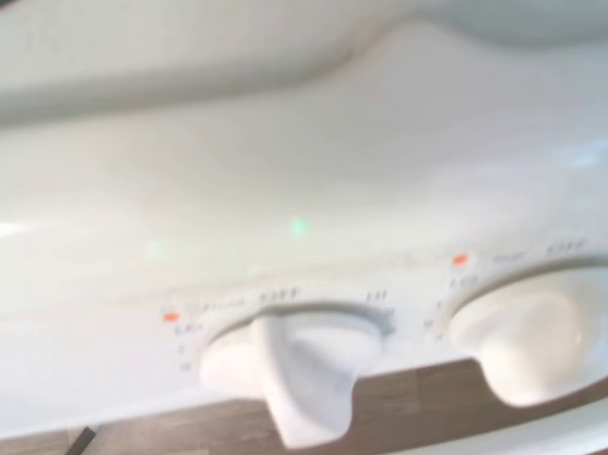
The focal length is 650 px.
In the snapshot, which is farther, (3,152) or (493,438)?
(493,438)

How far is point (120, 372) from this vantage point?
181mm

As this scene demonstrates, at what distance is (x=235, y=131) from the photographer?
0.123m

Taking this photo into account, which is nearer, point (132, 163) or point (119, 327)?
point (132, 163)

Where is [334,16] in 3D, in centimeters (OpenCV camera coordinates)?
(0.6, -4.4, 13.6)

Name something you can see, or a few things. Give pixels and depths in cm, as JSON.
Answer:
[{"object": "knob", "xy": [289, 366], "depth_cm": 15.6}]

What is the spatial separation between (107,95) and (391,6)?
6.1 centimetres

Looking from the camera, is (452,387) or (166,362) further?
(452,387)

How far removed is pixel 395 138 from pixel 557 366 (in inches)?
3.13

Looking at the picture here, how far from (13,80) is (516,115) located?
10.0 cm

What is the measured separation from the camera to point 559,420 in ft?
0.904

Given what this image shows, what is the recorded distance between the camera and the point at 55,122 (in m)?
0.126

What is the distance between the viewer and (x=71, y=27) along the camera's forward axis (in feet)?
0.440

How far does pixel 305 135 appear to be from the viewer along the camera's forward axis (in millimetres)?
124

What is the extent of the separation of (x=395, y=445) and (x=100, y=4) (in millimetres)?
1003

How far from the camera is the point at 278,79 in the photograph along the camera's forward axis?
0.439 ft

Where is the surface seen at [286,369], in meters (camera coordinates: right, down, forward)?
(-0.004, 0.034, 0.155)

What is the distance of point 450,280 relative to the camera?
6.46 inches
